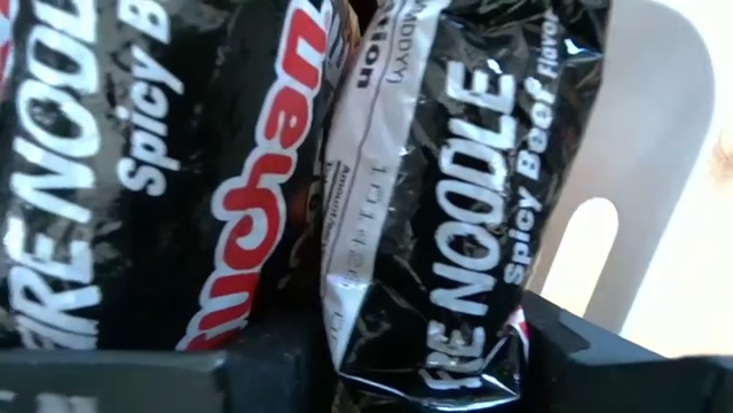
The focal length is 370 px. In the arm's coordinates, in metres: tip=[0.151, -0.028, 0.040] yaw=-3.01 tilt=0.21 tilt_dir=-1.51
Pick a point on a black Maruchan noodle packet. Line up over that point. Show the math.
Black Maruchan noodle packet: at (472, 86)
Where the gripper would land: (404, 275)
Gap right in the image ≈ 0.005 m
Gap up in the image ≈ 0.044 m
Image right, in the arm's axes = (cos(yaw), sin(yaw)) = (cos(-3.01), sin(-3.01)) = (-0.991, -0.131)
Image up, in the arm's axes = (-sin(yaw), cos(yaw)) = (0.131, -0.991)
Move = gap right × image right + gap up × image up = 0.005 × (-0.991, -0.131) + 0.044 × (0.131, -0.991) = (0.001, -0.044) m
Target = tip + move = (0.151, -0.028) + (0.001, -0.044) = (0.152, -0.072) m
Length of the move = √(0.001² + (-0.044)²) = 0.044 m
Lined up to begin with (within 0.02 m)? 0.044 ≥ 0.02, so no
